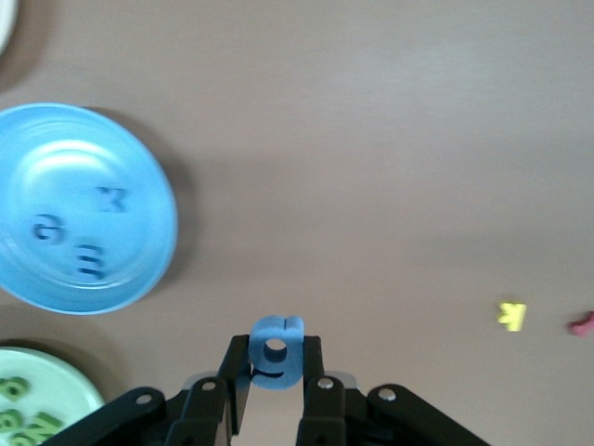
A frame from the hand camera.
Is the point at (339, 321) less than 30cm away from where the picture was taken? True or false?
false

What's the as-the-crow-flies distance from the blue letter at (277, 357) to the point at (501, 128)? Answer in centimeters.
approx. 31.3cm

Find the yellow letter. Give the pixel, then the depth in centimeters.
(510, 315), 38.5cm

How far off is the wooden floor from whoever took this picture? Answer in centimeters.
The camera can't see the wooden floor from here.

